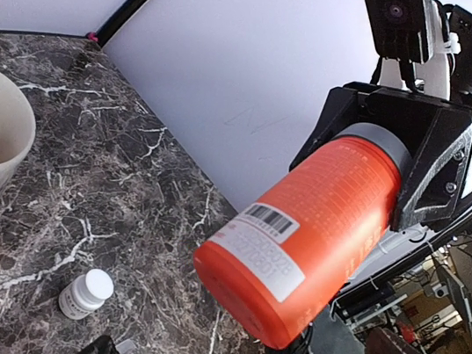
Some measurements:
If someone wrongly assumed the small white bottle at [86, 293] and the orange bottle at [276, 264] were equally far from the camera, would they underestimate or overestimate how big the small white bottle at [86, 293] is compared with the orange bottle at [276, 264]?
Underestimate
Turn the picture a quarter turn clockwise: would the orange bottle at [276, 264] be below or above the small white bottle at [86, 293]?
Below
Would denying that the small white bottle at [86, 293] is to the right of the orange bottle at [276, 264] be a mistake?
No
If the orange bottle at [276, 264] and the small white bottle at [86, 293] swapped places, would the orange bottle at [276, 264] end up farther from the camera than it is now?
Yes
